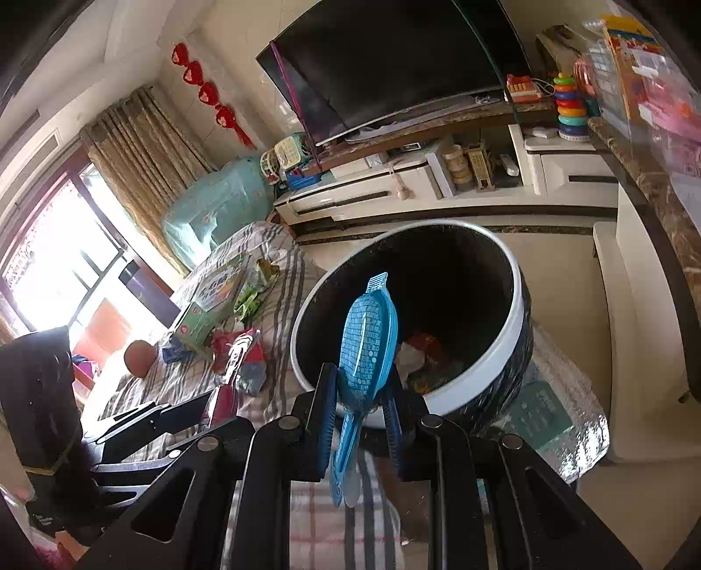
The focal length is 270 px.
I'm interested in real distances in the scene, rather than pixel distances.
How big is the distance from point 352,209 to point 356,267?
3.840 feet

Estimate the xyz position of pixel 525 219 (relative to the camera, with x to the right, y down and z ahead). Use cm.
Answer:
(66.0, -31.6, 86.9)

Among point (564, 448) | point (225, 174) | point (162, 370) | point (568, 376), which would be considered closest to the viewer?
point (564, 448)

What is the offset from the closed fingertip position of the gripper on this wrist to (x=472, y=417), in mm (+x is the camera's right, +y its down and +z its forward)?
(74, 39, 22)

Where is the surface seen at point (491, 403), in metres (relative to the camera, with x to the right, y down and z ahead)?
(0.088, 0.066, 0.151)

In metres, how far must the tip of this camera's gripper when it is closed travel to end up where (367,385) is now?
0.03

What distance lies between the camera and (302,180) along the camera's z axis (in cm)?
148.5

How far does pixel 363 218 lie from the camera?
4.586 feet

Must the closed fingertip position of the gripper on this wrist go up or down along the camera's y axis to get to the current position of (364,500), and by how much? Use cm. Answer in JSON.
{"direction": "down", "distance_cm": 9.7}

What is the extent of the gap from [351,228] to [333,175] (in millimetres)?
322

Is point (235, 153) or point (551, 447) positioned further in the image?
point (235, 153)

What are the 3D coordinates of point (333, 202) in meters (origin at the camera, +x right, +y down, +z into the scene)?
(-0.124, -0.537, 1.400)

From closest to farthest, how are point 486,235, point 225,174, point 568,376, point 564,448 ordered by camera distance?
point 486,235, point 564,448, point 568,376, point 225,174

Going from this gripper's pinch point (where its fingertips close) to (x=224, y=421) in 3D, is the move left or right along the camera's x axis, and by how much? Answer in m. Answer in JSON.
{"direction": "left", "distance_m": 0.071}

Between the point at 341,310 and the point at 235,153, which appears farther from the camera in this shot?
the point at 235,153

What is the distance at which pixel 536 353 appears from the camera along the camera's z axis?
15.20 inches

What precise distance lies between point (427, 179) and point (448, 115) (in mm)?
295

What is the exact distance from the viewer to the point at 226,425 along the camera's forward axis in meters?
0.12

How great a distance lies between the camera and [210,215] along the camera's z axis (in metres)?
1.61

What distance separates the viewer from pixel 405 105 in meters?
0.96

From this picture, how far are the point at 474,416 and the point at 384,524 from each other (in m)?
0.09

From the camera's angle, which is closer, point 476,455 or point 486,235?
point 476,455

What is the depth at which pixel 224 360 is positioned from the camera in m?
0.24

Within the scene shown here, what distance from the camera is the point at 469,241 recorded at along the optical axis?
23.2 centimetres

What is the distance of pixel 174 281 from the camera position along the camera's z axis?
219.6 centimetres

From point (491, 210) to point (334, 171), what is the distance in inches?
31.57

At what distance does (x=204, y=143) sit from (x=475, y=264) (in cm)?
282.9
